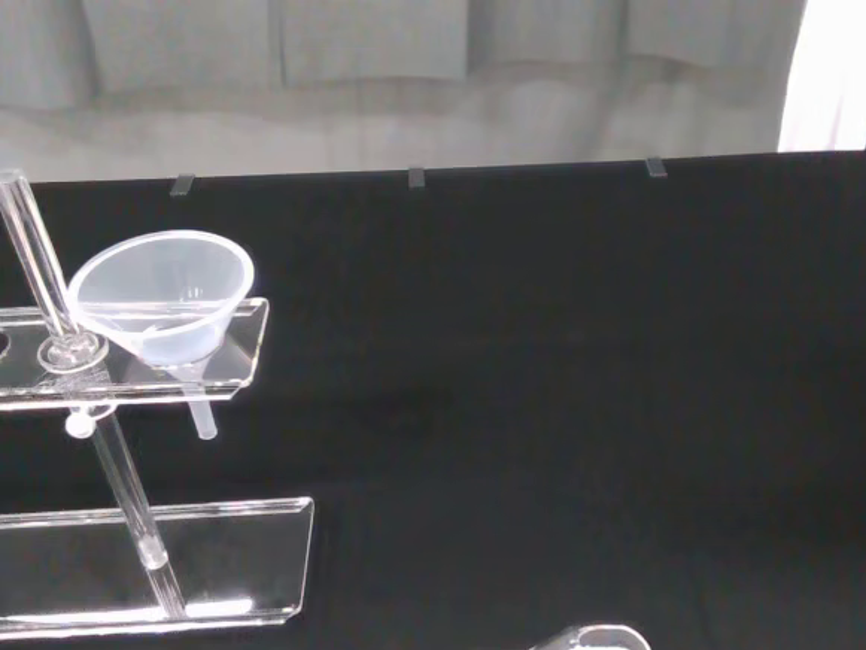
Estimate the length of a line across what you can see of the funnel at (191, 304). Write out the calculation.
True size ≈ 7.6 cm
Edge pixels: (140, 360), (242, 249)
Size in the image = √((242 − 140)² + (360 − 249)²) = 151 px
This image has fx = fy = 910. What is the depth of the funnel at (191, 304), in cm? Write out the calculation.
Depth = focal length × true size ÷ size in the image = 910 × 7.6 ÷ 151 = 45.8 cm
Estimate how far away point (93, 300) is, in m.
0.47
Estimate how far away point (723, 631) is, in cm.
56.2
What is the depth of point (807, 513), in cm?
63.4
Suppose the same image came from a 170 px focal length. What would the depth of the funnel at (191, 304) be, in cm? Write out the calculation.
Depth = focal length × true size ÷ size in the image = 170 × 7.6 ÷ 151 = 8.6 cm
